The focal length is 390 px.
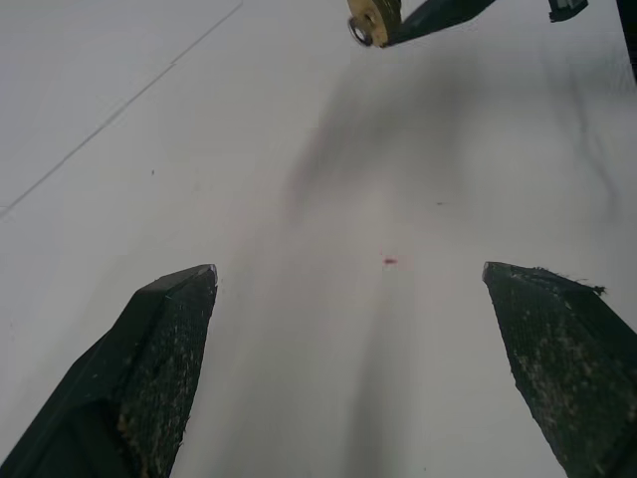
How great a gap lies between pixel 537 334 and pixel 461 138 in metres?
0.225

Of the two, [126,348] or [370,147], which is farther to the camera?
[370,147]

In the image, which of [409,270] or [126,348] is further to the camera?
[409,270]

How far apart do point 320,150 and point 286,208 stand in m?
0.056

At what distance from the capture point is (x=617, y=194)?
0.819 feet

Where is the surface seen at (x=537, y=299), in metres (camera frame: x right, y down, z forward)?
(0.044, 0.012, 0.078)

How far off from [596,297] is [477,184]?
7.58 inches

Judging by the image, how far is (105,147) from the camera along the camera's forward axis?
0.851ft

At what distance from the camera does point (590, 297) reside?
7.1cm

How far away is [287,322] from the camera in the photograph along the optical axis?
190 millimetres

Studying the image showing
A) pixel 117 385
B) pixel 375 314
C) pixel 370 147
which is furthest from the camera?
pixel 370 147

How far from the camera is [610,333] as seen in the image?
64mm

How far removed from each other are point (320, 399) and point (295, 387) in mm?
12

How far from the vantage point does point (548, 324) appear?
7.5 centimetres

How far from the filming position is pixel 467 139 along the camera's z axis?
276 mm

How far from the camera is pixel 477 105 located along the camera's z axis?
0.982ft

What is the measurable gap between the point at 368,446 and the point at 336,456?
0.014 m

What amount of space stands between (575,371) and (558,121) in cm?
28.4

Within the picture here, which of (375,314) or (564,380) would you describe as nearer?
(564,380)

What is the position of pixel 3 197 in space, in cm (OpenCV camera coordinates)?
(-18.7, -2.6, 22.8)

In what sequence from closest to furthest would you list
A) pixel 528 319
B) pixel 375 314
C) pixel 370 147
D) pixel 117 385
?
1. pixel 117 385
2. pixel 528 319
3. pixel 375 314
4. pixel 370 147

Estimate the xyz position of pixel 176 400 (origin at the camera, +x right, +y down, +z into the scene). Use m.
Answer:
(-0.027, 0.030, 0.074)

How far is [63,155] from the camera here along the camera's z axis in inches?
9.94
